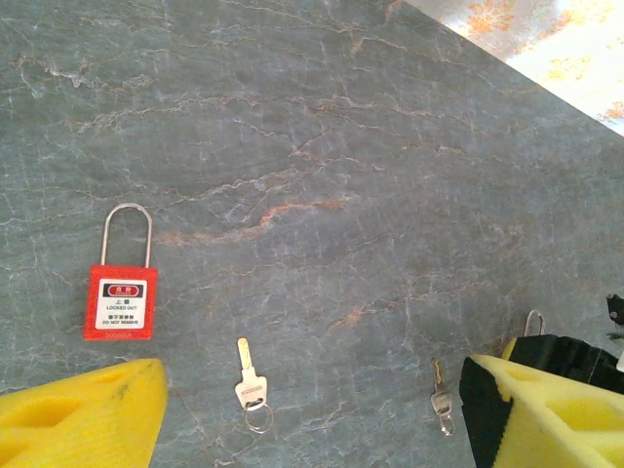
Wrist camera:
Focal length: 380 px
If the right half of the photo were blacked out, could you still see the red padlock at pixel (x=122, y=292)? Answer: yes
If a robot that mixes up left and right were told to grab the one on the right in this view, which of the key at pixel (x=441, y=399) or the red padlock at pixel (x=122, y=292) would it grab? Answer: the red padlock
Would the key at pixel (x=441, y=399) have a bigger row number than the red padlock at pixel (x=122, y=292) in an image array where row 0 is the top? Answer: yes
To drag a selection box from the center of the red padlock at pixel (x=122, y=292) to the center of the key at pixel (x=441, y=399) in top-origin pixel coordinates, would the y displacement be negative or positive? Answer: positive
